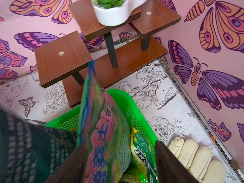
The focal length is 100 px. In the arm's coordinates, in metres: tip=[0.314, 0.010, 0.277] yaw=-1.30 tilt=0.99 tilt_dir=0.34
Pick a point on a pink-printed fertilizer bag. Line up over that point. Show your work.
Pink-printed fertilizer bag: at (104, 133)
Spot straight below the gripper: (129, 150)
Offset right in the image ≈ -0.037 m
Offset up in the image ≈ 0.022 m
Image right, in the arm's axes = (cos(yaw), sin(yaw)) = (cos(-1.30), sin(-1.30)) = (0.267, -0.964)
Image up, in the arm's axes = (-sin(yaw), cos(yaw)) = (0.964, 0.267)
Move = offset right × image right + offset up × image up = -0.037 × (0.267, -0.964) + 0.022 × (0.964, 0.267) = (0.011, 0.042) m
New position = tip + move = (0.314, 0.010) + (0.011, 0.042) = (0.325, 0.052) m
Distance to move = √(0.011² + 0.042²) = 0.043 m
Lined up before the move (within 0.02 m)? 0.043 ≥ 0.02, so no
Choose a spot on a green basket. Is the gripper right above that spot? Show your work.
Green basket: at (120, 93)
Spot straight below the gripper: (129, 150)
Offset right in the image ≈ -0.024 m
Offset up in the image ≈ 0.139 m
Image right, in the arm's axes = (cos(yaw), sin(yaw)) = (cos(-1.30), sin(-1.30)) = (0.267, -0.964)
Image up, in the arm's axes = (-sin(yaw), cos(yaw)) = (0.964, 0.267)
Move = offset right × image right + offset up × image up = -0.024 × (0.267, -0.964) + 0.139 × (0.964, 0.267) = (0.128, 0.060) m
New position = tip + move = (0.314, 0.010) + (0.128, 0.060) = (0.442, 0.070) m
Distance to move = √(0.128² + 0.060²) = 0.141 m
Lined up (within 0.02 m)? 0.141 ≥ 0.02, so no
